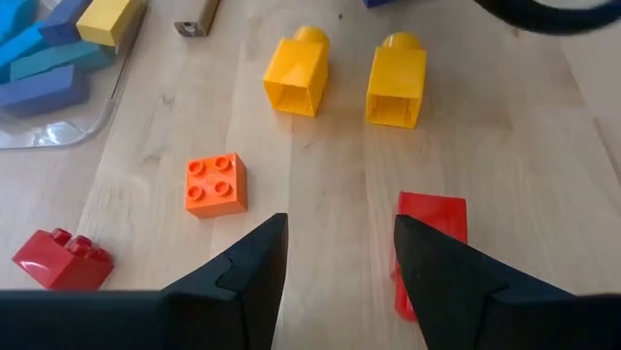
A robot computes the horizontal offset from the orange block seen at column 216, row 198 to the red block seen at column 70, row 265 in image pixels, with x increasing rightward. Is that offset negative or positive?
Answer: negative
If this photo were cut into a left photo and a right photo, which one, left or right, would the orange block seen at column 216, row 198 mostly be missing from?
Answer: right
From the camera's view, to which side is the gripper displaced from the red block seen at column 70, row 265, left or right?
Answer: right
